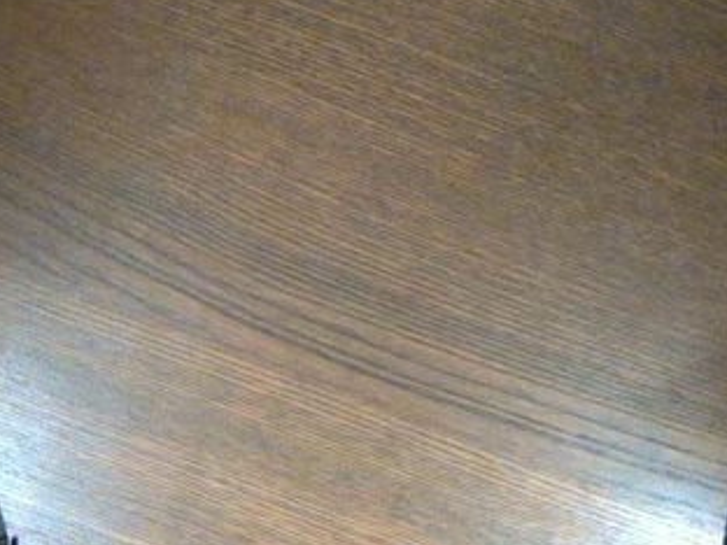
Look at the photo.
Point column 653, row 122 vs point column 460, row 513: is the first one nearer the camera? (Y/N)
Y.
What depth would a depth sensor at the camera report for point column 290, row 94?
The camera is 26.1 cm from point column 290, row 94.
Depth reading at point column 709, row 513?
Its depth is about 28.8 cm.
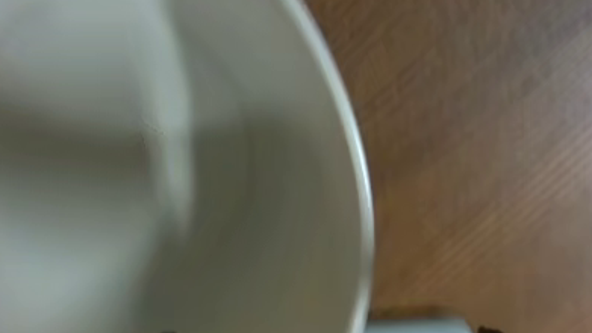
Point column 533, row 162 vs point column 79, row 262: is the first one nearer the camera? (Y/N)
Y.
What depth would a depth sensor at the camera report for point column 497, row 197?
The camera is 15.5 cm from point column 497, row 197.
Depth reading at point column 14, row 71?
Its depth is about 16.3 cm.
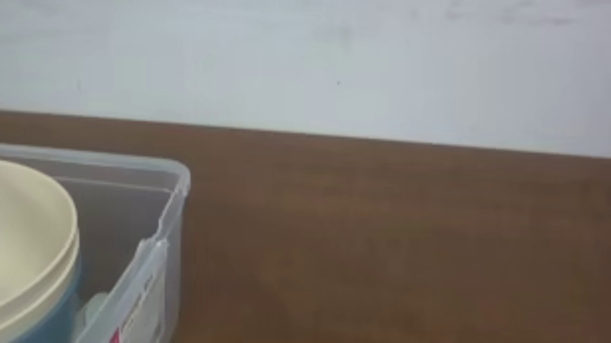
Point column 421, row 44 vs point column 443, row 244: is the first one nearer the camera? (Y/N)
N.
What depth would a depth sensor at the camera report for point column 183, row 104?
The camera is 64.8 cm from point column 183, row 104.
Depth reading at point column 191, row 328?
Its depth is about 37.2 cm.
